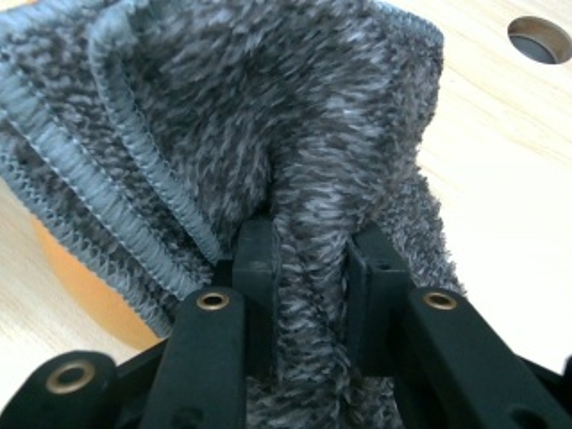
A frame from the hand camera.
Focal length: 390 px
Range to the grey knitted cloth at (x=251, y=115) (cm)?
9.0
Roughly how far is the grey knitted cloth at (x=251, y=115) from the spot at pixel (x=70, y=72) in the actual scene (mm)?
38
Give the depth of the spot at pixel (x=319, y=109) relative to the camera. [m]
0.091
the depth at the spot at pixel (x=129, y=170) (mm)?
80
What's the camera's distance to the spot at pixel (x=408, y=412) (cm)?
7.4
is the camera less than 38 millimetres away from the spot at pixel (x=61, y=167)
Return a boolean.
false
